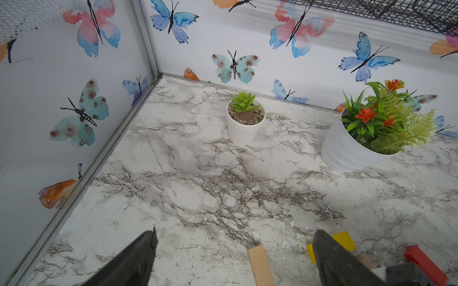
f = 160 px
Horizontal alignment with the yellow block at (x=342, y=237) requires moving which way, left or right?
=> right
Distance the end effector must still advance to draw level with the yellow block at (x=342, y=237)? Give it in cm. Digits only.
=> 14.2
